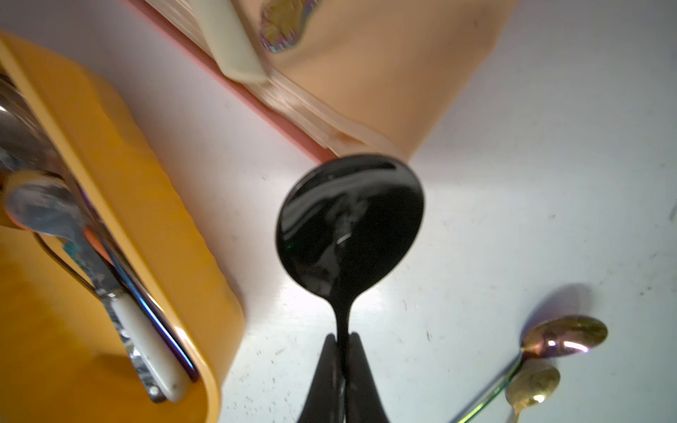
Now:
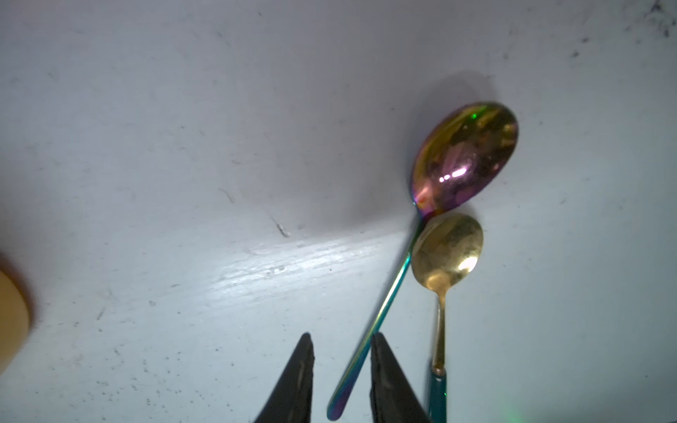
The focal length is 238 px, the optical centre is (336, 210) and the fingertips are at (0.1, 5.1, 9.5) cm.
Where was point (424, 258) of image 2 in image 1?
[515, 385]
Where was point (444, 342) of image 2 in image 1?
out of view
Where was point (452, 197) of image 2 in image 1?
[553, 357]
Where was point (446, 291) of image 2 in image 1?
[521, 409]
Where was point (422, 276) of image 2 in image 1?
[509, 396]
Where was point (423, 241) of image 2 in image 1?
[519, 376]
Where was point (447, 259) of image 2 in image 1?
[530, 390]
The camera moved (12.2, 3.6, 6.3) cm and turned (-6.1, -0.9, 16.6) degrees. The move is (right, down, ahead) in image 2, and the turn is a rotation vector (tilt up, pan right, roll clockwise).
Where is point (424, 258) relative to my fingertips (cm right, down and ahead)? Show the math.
Match in image 1: (515, 385)
Lens distortion: small
Without the rotation = (515, 385) rotated by (6.1, 0.9, -16.6) degrees = (548, 296)
Disparity in x = 548 - 424 = 124 px
Pixels from centre = 548 - 336 = 212 px
Depth = (focal length · move right - pixels from centre · move ahead) / disparity = (238 · 12.2 - 212 · 6.3) / 124 = (2903.6 - 1335.6) / 124 = 1568 / 124 = 12.6 cm
Right of the camera ≈ 4.6 cm
Down from the camera ≈ 2.4 cm
From the fingertips = (right, down, depth) - fingertips = (4.6, 2.4, 12.6) - (0.1, 5.1, 9.5) = (4.5, -2.7, 3.1) cm
Between the fingers? no
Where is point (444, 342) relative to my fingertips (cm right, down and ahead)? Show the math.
Match in image 1: out of view, so can't triangulate
Depth by eye ≈ 15.2 cm
Right of the camera ≈ 6.9 cm
Down from the camera ≈ 7.9 cm
From the fingertips = (right, down, depth) - fingertips = (6.9, 7.9, 15.2) - (0.1, 5.1, 9.5) = (6.8, 2.8, 5.7) cm
Between the fingers? no
